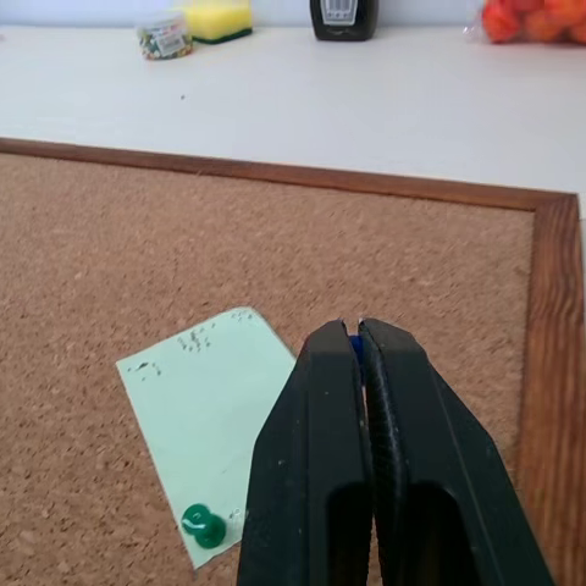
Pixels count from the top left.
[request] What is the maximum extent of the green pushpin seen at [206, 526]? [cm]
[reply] 1.2 cm
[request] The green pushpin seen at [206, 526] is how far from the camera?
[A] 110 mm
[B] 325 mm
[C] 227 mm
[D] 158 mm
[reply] [A]
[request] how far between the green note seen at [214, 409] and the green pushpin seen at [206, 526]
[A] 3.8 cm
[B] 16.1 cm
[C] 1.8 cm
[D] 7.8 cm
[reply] [A]
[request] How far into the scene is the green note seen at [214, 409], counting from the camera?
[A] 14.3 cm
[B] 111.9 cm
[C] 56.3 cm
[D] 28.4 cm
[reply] [A]
